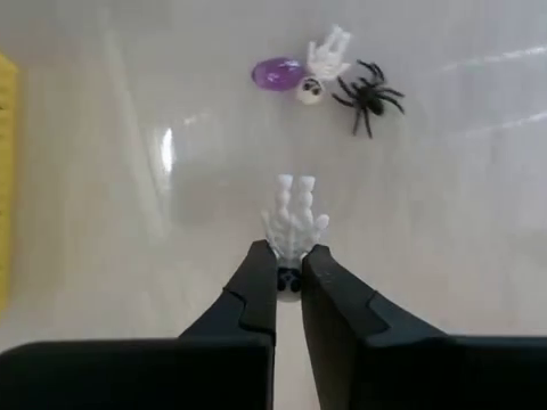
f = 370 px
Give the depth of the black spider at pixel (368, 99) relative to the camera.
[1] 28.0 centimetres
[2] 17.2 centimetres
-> 2
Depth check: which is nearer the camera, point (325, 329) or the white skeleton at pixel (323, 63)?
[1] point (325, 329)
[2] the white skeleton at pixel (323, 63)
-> 1
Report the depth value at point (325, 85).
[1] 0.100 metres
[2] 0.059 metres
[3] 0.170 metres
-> 3
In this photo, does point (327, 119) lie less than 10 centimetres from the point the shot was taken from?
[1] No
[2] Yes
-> 1
